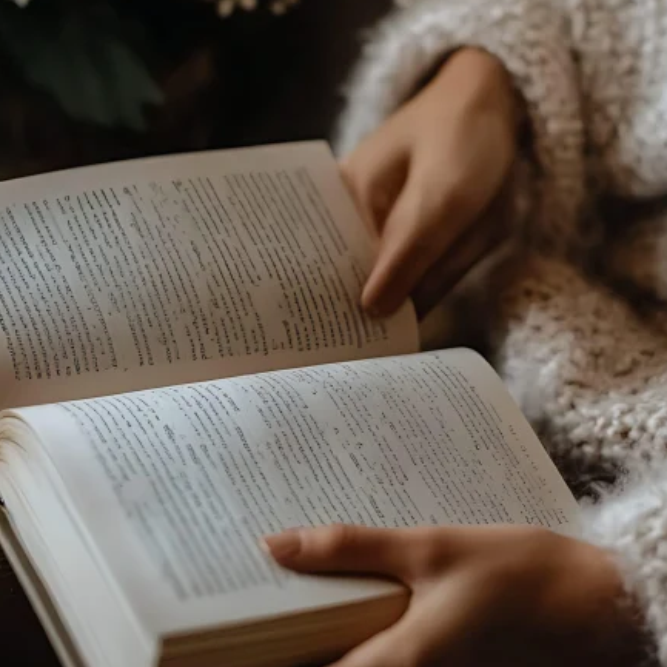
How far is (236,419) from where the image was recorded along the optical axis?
0.63 meters

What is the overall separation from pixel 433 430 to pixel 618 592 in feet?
0.42

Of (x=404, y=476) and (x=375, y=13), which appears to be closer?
(x=404, y=476)

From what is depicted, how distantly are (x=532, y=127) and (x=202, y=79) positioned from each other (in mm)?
295

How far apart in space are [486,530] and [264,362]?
7.6 inches

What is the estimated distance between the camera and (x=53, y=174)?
2.49 ft

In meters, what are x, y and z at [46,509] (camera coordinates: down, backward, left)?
(0.07, -0.58, 0.12)

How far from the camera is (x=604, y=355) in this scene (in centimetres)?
76

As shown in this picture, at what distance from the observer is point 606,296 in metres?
0.81

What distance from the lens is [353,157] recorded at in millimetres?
850

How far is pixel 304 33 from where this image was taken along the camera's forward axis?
44.0 inches

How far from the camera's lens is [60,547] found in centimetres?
57

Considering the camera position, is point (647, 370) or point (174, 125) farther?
point (174, 125)

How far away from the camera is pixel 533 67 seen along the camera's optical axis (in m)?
0.80

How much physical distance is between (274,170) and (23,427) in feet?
0.84

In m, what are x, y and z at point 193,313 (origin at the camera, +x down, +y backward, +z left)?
(-0.01, -0.72, 0.07)

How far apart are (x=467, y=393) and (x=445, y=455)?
50mm

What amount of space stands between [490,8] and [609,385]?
0.83 feet

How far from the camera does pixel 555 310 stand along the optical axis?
780 mm

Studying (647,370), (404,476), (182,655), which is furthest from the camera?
(647,370)

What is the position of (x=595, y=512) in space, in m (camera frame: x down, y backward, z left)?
(0.09, -0.66, -0.13)

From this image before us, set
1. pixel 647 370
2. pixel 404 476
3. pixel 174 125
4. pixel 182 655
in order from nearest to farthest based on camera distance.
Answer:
pixel 182 655
pixel 404 476
pixel 647 370
pixel 174 125

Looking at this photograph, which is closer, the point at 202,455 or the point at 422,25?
the point at 202,455
